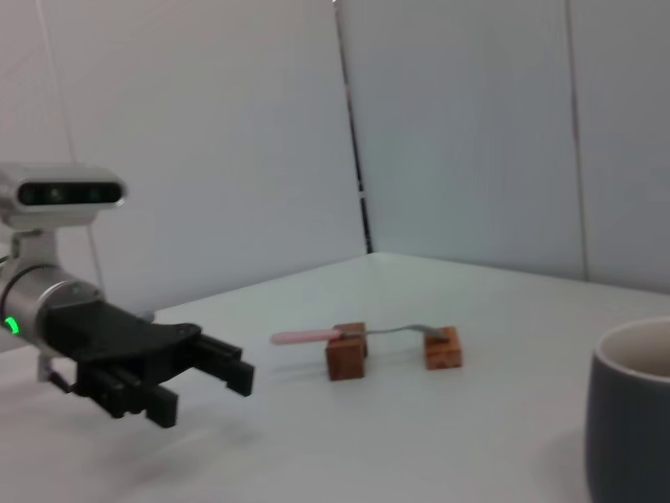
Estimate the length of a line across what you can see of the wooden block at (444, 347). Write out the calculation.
Physical span ~ 2.9 cm
Opposite edges: (424, 350), (460, 346)
Apparent span = sqrt((460 - 424)**2 + (350 - 346)**2) = 36 px
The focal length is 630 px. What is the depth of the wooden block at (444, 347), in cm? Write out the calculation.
Distance from the camera = focal length * physical span / apparent span = 630 * 2.9 / 36 = 50.8 cm
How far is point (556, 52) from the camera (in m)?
0.675
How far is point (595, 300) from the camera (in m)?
0.638
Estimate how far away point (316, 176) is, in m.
0.969
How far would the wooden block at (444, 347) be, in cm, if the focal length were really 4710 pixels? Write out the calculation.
Distance from the camera = focal length * physical span / apparent span = 4710 * 2.9 / 36 = 379.4 cm
